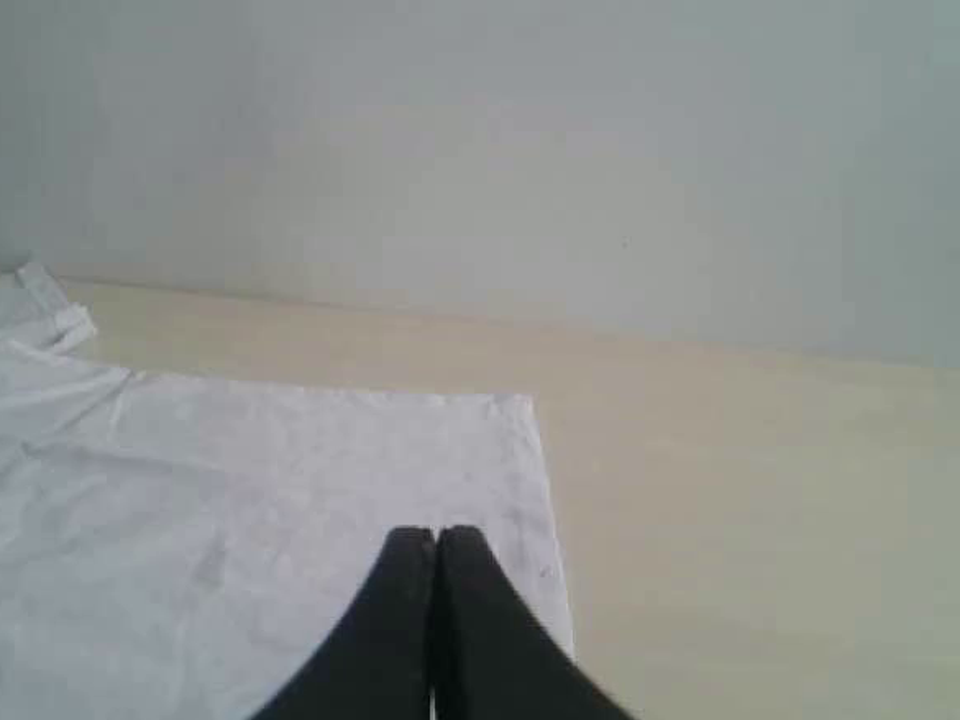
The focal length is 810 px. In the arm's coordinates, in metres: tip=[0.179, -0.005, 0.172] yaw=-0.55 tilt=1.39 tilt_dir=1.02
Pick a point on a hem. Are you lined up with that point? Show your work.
Hem: pixel (527, 460)
Going straight down, the gripper lands: below the image
Offset right in the image: about 0.067 m
Offset up in the image: about 0.293 m
Image right, in the arm's axes = (cos(yaw), sin(yaw)) = (cos(-0.55), sin(-0.55)) = (0.853, -0.523)
Image up, in the arm's axes = (-sin(yaw), cos(yaw)) = (0.523, 0.853)
Move = offset right * image right + offset up * image up = 0.067 * (0.853, -0.523) + 0.293 * (0.523, 0.853) = (0.210, 0.215) m
Goal = tip + move = (0.179, -0.005) + (0.210, 0.215) = (0.389, 0.210) m
Length of the move = sqrt(0.210^2 + 0.215^2) = 0.301 m
Lined up (within 0.02 m)? 0.301 >= 0.02, so no
